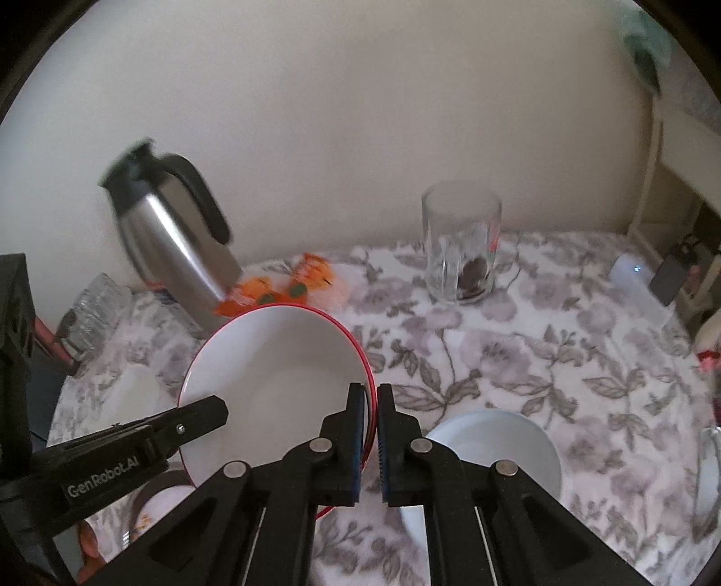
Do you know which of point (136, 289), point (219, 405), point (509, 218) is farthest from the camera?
point (136, 289)

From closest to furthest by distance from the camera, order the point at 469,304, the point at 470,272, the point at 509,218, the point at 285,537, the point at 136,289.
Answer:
the point at 285,537
the point at 470,272
the point at 469,304
the point at 509,218
the point at 136,289

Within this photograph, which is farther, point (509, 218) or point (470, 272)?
point (509, 218)

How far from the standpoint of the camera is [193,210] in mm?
268

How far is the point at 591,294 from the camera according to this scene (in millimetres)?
270

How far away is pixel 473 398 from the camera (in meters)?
0.234

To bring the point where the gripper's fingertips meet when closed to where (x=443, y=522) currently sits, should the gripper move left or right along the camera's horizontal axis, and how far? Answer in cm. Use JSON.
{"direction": "right", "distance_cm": 1.6}

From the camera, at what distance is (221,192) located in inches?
14.32

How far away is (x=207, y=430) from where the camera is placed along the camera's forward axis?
0.422 feet

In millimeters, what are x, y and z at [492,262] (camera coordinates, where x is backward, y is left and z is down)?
(-273, -137, -60)

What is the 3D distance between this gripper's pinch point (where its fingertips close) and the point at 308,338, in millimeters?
48

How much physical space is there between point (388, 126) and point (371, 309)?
9.51 inches

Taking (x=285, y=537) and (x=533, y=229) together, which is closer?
(x=285, y=537)

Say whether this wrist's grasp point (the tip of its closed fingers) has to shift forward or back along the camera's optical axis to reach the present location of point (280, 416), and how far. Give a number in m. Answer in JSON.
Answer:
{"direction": "forward", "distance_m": 0.030}

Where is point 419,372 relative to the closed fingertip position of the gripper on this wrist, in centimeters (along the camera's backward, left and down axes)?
(-13.4, -5.1, 1.7)

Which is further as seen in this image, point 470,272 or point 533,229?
point 533,229

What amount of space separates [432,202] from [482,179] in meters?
0.167

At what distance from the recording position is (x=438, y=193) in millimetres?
259

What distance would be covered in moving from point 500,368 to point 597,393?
115 mm

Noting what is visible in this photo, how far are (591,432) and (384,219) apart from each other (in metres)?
0.390

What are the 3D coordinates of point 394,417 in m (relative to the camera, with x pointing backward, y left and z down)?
(-0.095, -0.010, 0.036)

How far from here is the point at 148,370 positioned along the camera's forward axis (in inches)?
10.01

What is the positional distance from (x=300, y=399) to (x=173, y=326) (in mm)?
370

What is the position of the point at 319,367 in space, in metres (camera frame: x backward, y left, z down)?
(-0.159, 0.027, 0.029)

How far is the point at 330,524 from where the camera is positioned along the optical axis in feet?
0.609

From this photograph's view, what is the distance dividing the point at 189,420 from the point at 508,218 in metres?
0.469

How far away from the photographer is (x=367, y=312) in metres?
0.322
